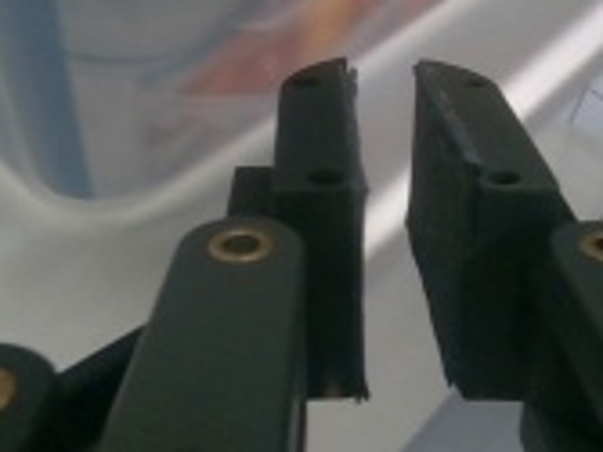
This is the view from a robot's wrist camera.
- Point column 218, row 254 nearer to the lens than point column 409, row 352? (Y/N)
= Y
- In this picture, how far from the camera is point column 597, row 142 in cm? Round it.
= 41
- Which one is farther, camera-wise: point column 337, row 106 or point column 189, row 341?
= point column 337, row 106
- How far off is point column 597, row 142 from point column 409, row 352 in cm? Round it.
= 17
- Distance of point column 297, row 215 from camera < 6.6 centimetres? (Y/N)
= N
